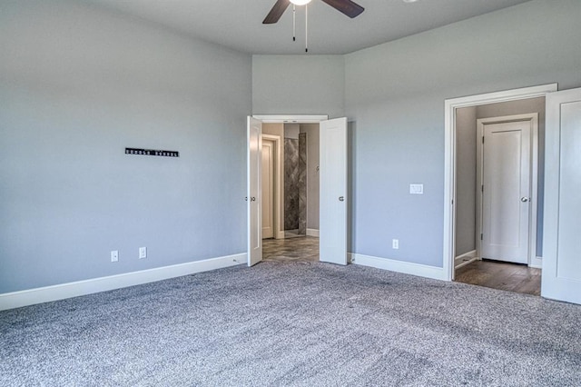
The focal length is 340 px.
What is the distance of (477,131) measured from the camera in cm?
551

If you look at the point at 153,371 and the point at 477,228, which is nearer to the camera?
the point at 153,371

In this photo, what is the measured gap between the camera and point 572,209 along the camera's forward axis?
3340mm

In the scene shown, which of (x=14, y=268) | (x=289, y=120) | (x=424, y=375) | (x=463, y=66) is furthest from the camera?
(x=289, y=120)

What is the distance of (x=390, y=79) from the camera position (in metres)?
4.79

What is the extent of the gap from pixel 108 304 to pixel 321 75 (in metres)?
4.19

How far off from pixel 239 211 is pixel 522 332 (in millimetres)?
3704

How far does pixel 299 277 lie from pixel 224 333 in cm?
179

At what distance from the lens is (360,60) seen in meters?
5.10

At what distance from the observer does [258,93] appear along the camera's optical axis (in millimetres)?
5285

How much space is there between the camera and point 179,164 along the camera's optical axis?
14.6 ft

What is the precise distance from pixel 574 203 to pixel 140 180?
4.68 meters

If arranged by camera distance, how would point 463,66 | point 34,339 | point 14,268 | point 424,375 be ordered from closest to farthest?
1. point 424,375
2. point 34,339
3. point 14,268
4. point 463,66

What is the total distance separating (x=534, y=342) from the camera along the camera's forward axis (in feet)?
8.34

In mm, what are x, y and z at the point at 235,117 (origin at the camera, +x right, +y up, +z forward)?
(-830, 1146, 5094)

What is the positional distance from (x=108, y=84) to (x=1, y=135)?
1.15 m

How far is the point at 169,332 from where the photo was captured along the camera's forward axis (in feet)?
8.97

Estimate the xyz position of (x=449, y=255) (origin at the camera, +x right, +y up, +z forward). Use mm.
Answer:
(1996, -779, 4223)

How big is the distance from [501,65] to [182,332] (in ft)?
14.1

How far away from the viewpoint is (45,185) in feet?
11.1

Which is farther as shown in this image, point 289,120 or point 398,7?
point 289,120

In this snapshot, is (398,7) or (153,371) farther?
(398,7)

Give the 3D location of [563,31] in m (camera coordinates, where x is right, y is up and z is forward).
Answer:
(2.77, 1.65, 3.43)
